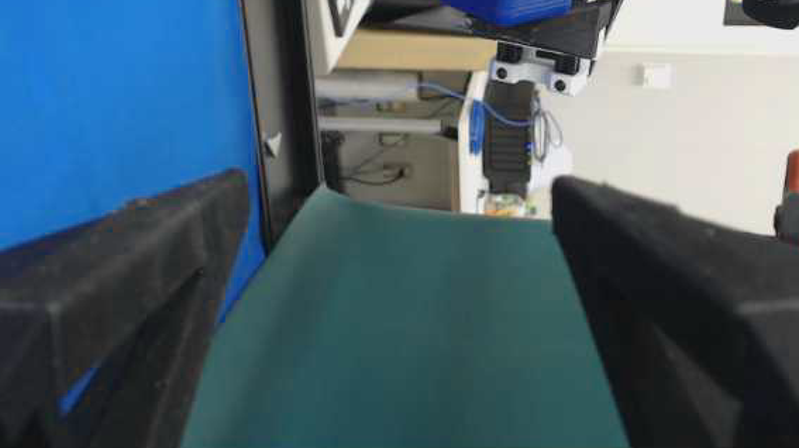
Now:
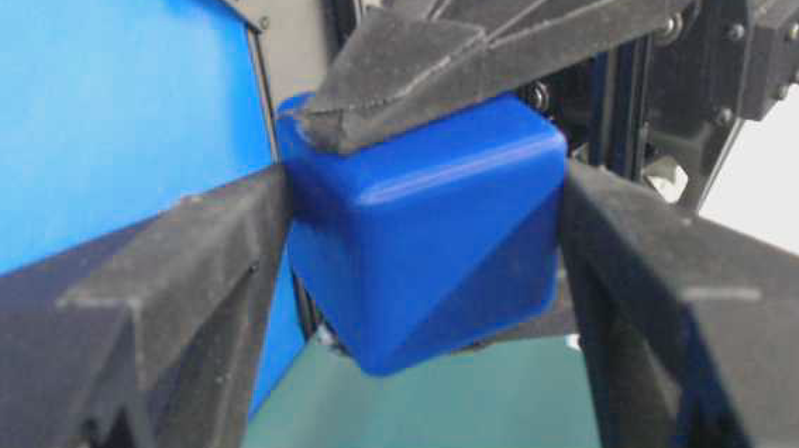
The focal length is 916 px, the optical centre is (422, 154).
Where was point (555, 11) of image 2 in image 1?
out of view
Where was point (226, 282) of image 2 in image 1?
on the gripper
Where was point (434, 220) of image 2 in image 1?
out of view
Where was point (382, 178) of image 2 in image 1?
out of view
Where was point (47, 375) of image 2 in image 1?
on the gripper
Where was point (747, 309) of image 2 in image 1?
on the gripper
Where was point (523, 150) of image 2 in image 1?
out of view
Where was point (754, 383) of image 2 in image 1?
on the gripper
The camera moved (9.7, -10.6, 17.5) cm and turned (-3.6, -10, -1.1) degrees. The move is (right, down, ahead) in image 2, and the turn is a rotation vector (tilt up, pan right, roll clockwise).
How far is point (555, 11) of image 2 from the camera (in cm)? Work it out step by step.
Same point in image 1: out of view, so can't triangulate
Depth by eye ≈ 15.2 cm
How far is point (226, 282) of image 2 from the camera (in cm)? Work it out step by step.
Same point in image 1: it moves with the camera, so can't triangulate
Depth by eye ≈ 12.4 cm
